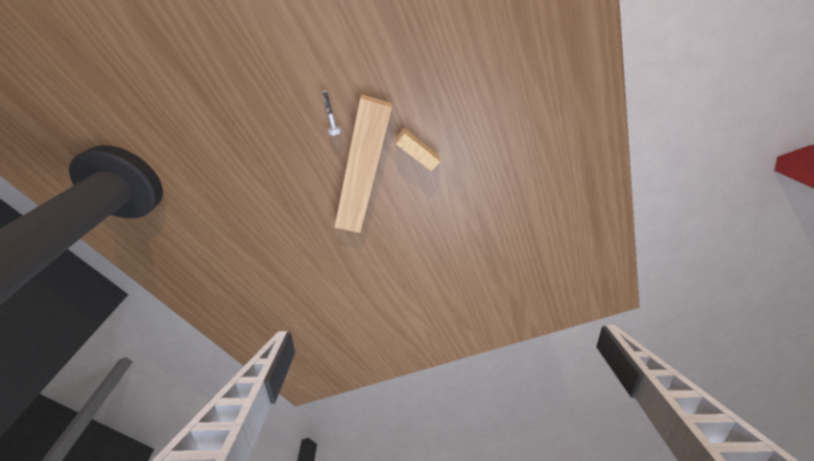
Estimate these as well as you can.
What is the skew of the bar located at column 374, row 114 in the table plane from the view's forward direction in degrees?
18°
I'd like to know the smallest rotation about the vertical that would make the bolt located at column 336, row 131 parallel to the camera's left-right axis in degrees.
83°
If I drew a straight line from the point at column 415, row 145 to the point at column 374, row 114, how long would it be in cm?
5.5 centimeters
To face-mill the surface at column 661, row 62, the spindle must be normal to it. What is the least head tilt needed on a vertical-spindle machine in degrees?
0°
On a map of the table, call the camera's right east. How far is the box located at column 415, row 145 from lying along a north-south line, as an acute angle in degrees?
49°
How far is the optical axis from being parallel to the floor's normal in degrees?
35°
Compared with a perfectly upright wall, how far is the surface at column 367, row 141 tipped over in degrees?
90°
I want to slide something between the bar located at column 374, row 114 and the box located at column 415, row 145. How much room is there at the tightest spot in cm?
1.4 centimeters
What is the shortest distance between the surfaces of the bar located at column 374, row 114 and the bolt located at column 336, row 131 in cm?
1.3 centimeters
